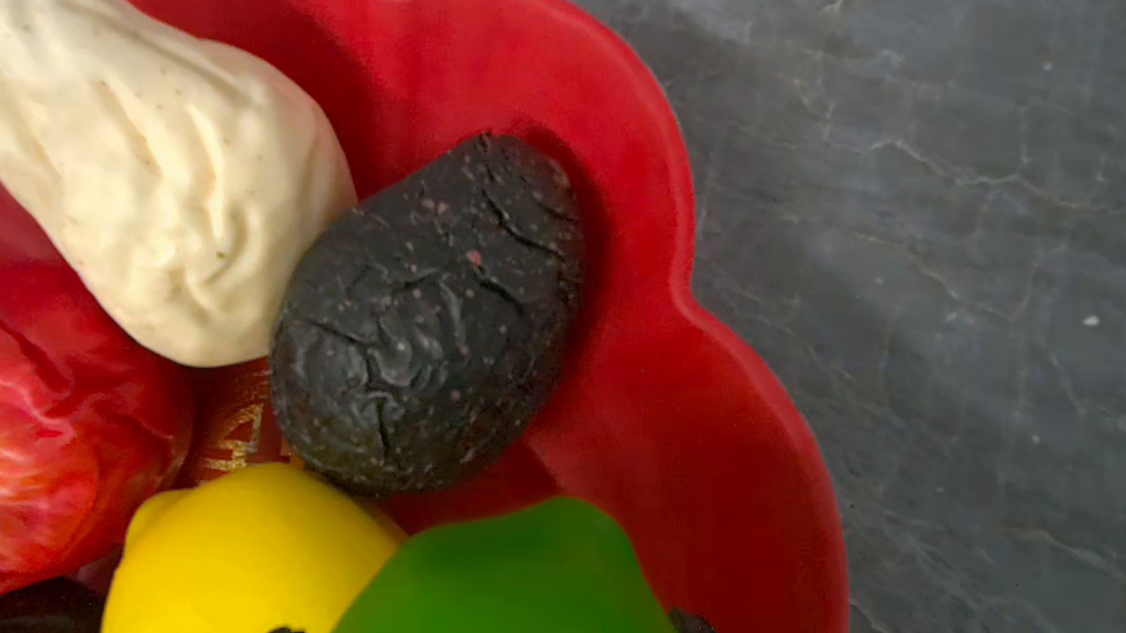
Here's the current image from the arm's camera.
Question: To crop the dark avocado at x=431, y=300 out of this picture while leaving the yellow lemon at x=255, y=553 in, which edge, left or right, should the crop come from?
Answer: right

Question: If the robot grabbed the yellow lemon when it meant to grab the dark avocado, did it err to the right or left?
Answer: left

